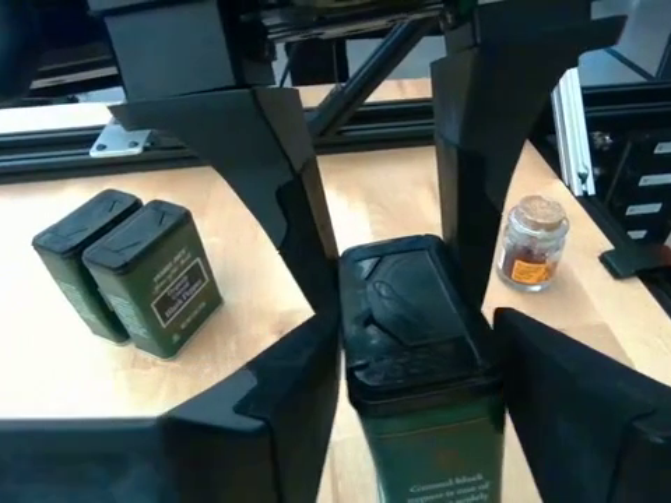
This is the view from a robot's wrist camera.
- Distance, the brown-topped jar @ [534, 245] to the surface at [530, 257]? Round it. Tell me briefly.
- 1 centimeter or so.
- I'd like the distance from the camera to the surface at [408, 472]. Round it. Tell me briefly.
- Estimated at 9 centimeters.
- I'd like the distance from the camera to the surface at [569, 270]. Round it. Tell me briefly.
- It's about 32 centimeters away.
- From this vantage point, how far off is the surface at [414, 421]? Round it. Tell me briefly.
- That's 8 centimeters.
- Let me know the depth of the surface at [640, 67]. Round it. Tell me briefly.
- Looks like 247 centimeters.
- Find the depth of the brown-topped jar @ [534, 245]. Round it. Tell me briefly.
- It's about 29 centimeters away.
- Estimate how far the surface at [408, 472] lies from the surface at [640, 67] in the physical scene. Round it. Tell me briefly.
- They're about 315 centimeters apart.
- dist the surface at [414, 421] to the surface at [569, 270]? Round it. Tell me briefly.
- Close to 29 centimeters.
